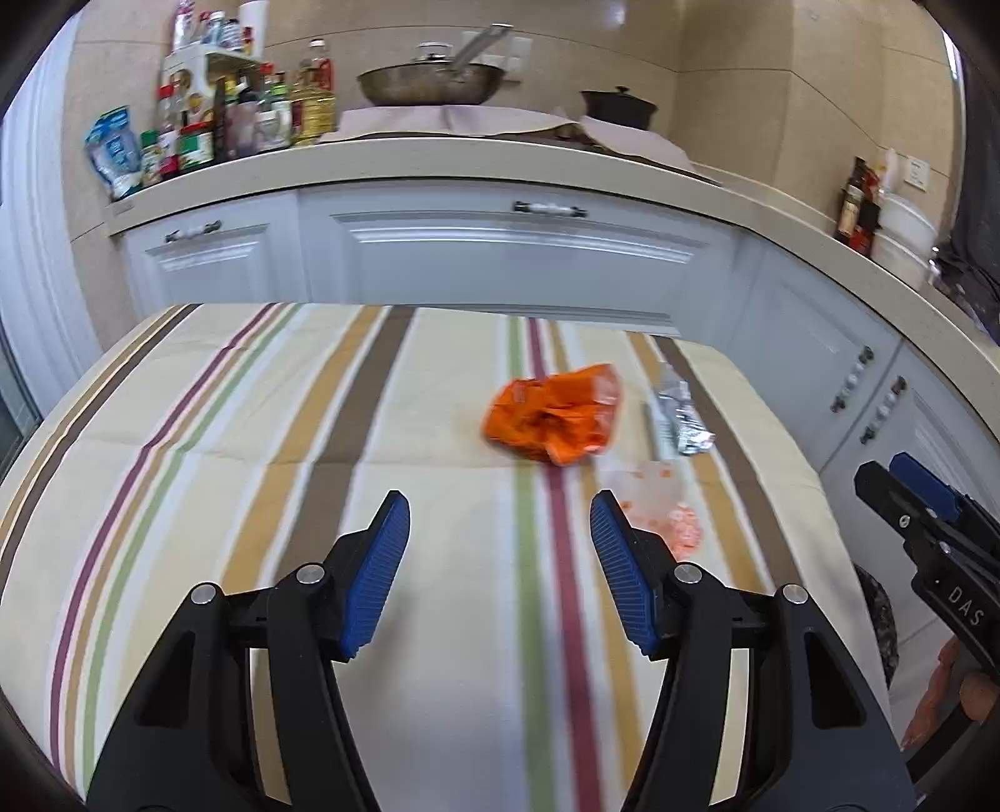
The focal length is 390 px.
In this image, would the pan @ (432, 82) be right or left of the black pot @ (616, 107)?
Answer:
Left
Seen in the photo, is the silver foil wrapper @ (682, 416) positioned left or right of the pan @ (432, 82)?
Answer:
Right
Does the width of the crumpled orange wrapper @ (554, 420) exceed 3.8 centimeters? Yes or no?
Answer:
Yes
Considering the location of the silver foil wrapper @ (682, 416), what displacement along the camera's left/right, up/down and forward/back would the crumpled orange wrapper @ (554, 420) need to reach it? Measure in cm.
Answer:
10.7 centimeters to the right / 0.0 centimeters up / 4.6 centimeters forward
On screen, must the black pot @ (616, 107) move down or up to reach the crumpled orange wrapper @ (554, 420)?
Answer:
Down
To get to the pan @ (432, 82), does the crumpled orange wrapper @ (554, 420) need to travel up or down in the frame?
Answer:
Up
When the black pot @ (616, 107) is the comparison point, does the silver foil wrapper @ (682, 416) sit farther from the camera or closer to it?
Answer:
Closer
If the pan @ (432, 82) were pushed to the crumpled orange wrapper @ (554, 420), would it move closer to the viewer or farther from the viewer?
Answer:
Closer
